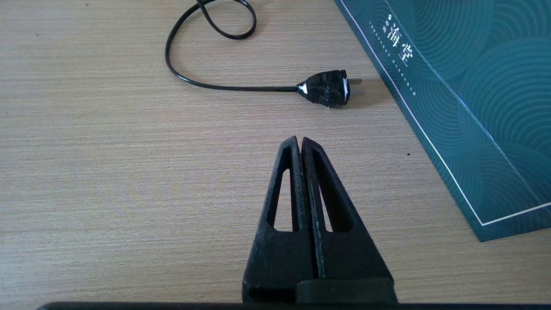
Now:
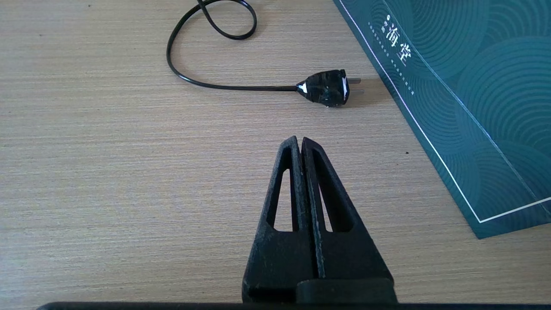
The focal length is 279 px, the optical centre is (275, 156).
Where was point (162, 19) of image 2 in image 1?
[161, 18]
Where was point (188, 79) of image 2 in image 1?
[187, 79]
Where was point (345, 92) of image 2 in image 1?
[346, 93]
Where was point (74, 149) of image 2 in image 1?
[72, 151]
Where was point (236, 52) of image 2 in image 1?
[236, 52]
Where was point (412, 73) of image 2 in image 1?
[414, 74]
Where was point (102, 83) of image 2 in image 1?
[99, 84]
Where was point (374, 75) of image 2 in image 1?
[375, 76]
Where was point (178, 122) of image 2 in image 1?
[177, 123]
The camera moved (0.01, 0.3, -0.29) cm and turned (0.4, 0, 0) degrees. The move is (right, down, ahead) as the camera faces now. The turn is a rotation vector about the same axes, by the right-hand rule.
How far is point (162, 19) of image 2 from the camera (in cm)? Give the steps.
Same point in image 1: (161, 18)
Lens distortion: small
With the camera's turn undone = (161, 18) rotated by (-0.4, 0, 0) degrees = (161, 20)
Parallax in x = 161 - 162 = -1 px, too small to triangulate
Estimated depth ~ 30.6 cm
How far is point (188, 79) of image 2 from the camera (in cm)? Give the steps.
Same point in image 1: (187, 79)
Lens distortion: small
With the camera's turn undone = (187, 79) rotated by (-0.4, 0, 0) degrees = (187, 81)
Parallax in y = 81 - 79 = 2 px, too small to triangulate
Estimated depth ~ 26.9 cm
